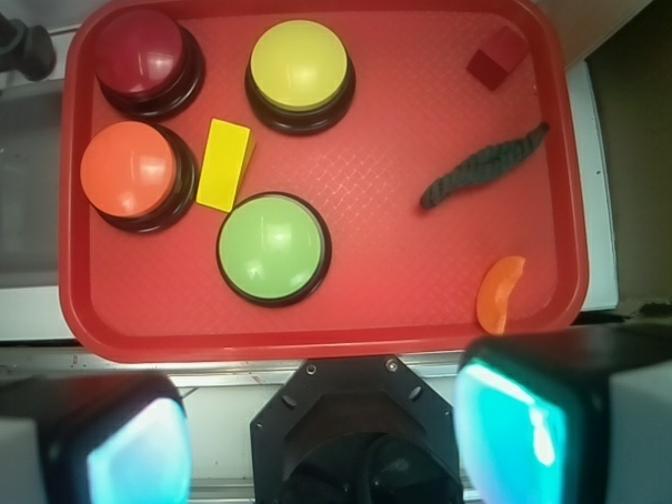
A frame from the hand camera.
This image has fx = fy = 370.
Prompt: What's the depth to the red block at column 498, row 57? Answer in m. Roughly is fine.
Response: 0.29 m.

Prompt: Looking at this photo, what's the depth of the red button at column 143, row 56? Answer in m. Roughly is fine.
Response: 0.27 m.

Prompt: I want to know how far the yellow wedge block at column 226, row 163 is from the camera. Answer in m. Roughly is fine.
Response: 0.29 m.

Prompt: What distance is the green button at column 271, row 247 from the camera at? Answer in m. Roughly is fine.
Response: 0.26 m.

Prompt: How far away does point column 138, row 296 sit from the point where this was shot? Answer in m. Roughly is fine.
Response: 0.29 m.

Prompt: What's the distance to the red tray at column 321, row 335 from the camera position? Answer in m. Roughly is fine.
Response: 0.29 m.

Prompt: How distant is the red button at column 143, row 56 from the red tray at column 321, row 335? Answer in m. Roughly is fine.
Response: 0.26 m.

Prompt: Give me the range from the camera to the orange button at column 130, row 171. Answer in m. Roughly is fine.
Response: 0.26 m.

